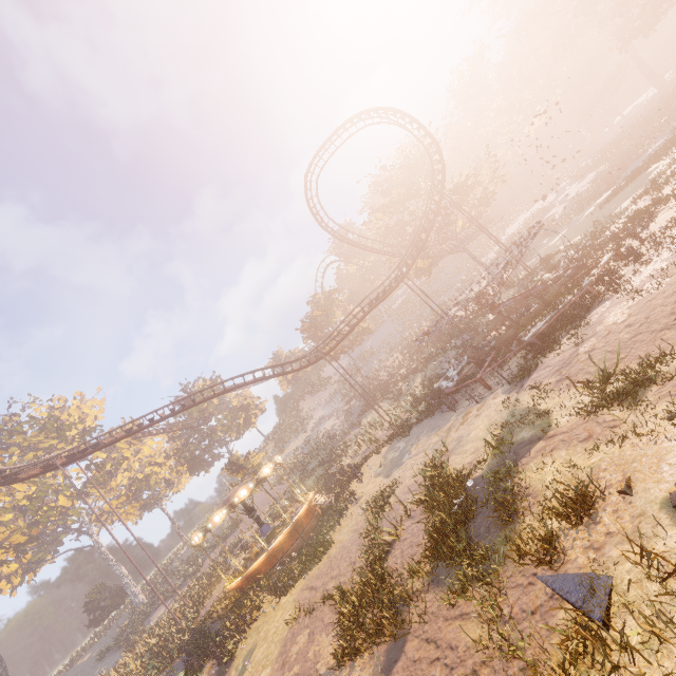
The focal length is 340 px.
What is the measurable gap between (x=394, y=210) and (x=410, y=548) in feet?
122

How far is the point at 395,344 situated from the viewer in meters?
55.9

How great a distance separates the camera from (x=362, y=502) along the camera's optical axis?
18219mm

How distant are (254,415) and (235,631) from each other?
40734mm

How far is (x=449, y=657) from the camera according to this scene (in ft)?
20.1

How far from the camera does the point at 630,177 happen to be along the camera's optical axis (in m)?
27.7

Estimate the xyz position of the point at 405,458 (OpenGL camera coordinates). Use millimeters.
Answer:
(3696, -6664, -18625)

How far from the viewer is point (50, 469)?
87.7 ft

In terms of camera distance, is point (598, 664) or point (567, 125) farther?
point (567, 125)

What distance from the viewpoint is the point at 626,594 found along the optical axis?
4.65 meters

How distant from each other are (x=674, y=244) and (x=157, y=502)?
68.8 meters

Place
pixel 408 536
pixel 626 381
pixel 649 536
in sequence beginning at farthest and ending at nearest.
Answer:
pixel 408 536 > pixel 626 381 > pixel 649 536

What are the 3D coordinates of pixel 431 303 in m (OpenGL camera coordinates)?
(17.45, 6.41, -63.09)

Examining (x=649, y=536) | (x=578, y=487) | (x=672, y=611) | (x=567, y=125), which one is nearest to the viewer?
(x=672, y=611)

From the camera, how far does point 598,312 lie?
13219 millimetres

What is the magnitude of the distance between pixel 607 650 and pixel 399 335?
57.5m

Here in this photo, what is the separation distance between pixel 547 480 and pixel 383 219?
4008 cm

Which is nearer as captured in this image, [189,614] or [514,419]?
[514,419]

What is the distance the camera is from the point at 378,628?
327 inches

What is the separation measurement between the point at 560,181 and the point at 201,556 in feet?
256

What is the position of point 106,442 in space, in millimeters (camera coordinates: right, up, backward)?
(-18735, -8407, -27312)

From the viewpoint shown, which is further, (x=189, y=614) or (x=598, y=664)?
(x=189, y=614)

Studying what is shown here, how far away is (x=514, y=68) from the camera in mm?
59344
